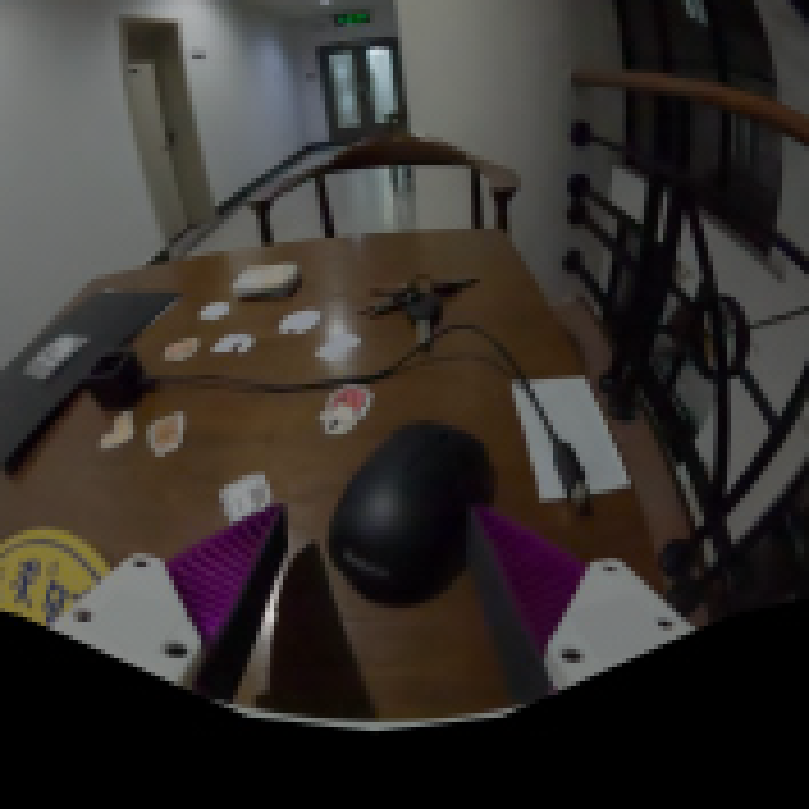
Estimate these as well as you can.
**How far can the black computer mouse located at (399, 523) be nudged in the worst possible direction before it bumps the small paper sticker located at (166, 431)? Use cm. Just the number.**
14.9

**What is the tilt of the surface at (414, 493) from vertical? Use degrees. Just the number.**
71

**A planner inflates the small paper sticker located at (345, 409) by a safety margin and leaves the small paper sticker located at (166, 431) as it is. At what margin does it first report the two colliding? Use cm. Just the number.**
10.7

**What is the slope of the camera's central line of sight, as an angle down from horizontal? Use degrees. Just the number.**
45

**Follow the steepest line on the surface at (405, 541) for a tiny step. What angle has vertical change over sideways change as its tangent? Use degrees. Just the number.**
39

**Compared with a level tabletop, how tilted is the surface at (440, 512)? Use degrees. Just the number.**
44

